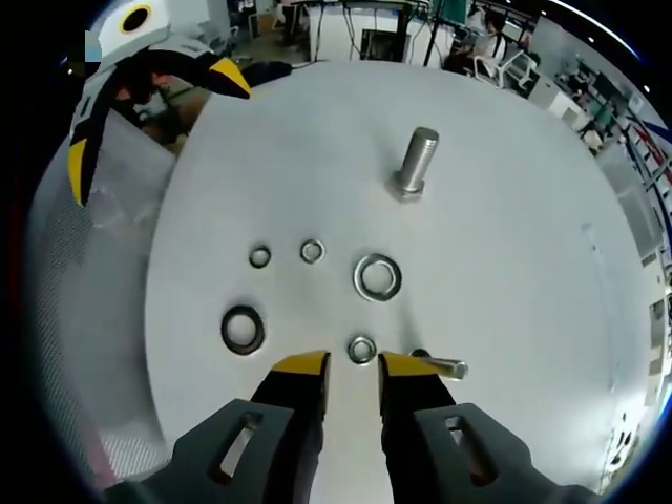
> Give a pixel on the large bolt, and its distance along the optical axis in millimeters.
413,163, 150 mm
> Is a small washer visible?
yes
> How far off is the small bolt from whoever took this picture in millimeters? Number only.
89
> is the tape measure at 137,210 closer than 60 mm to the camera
no tape measure in this image
